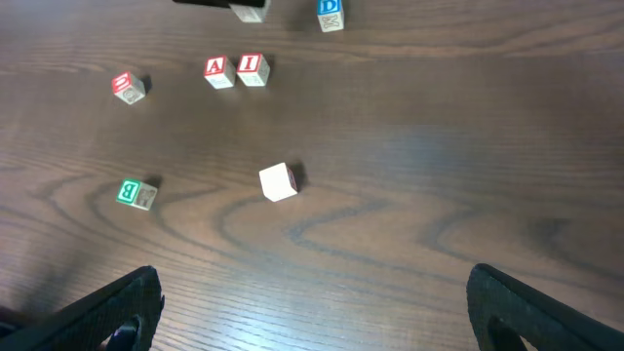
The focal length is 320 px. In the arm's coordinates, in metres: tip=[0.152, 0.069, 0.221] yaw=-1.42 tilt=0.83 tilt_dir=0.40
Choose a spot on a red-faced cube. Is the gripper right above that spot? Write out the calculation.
Red-faced cube: pixel (219, 72)
Spot straight below the gripper: (374, 295)
Offset right in the image ≈ -0.177 m
Offset up in the image ≈ 0.272 m
Image right, in the arm's axes = (cos(yaw), sin(yaw)) = (cos(-1.42), sin(-1.42)) = (0.150, -0.989)
Image up, in the arm's axes = (-sin(yaw), cos(yaw)) = (0.989, 0.150)
Move = offset right × image right + offset up × image up = -0.177 × (0.150, -0.989) + 0.272 × (0.989, 0.150) = (0.242, 0.216) m
Target = tip + move = (0.152, 0.069) + (0.242, 0.216) = (0.394, 0.285) m
Length of the move = √(0.242² + 0.216²) = 0.324 m
Lined up (within 0.02 m)? 0.324 ≥ 0.02, so no
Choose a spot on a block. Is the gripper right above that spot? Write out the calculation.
Block: pixel (137, 193)
Spot straight below the gripper: (374, 295)
Offset right in the image ≈ -0.275 m
Offset up in the image ≈ 0.116 m
Image right, in the arm's axes = (cos(yaw), sin(yaw)) = (cos(-1.42), sin(-1.42)) = (0.150, -0.989)
Image up, in the arm's axes = (-sin(yaw), cos(yaw)) = (0.989, 0.150)
Move = offset right × image right + offset up × image up = -0.275 × (0.150, -0.989) + 0.116 × (0.989, 0.150) = (0.073, 0.289) m
Target = tip + move = (0.152, 0.069) + (0.073, 0.289) = (0.225, 0.358) m
Length of the move = √(0.073² + 0.289²) = 0.298 m
Lined up (within 0.02 m)? 0.298 ≥ 0.02, so no
